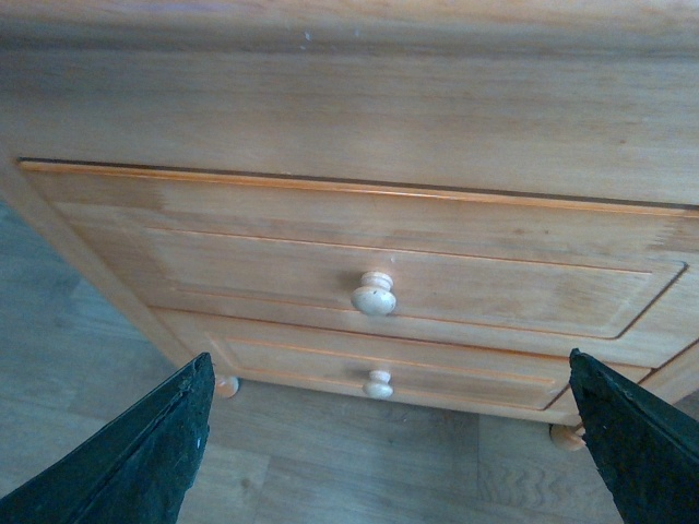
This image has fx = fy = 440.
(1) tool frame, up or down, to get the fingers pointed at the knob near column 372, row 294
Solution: down
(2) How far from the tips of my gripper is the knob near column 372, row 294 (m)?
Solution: 0.131
